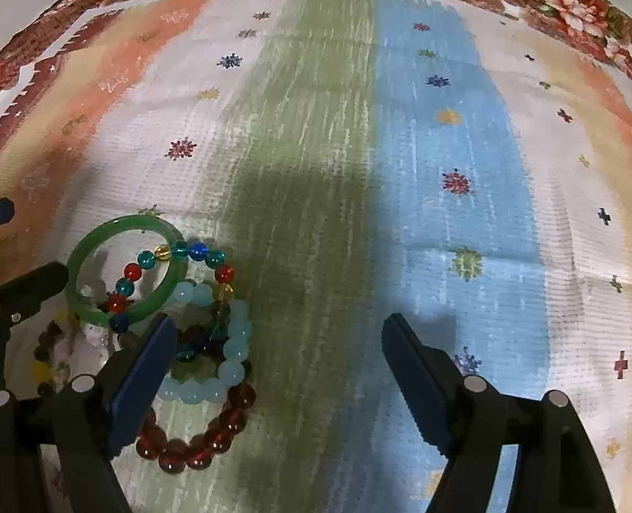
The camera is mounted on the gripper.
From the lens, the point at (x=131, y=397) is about 7.1 centimeters away.
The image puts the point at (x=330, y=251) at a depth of 17.2 centimeters.
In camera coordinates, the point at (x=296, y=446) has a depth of 13.0 centimeters.
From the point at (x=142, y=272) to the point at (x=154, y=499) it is 12.8 centimeters.
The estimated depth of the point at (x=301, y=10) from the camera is 29.4 centimeters.
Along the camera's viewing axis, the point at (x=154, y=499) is 11.2 centimeters out.
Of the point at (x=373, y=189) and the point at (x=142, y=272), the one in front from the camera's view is the point at (x=142, y=272).
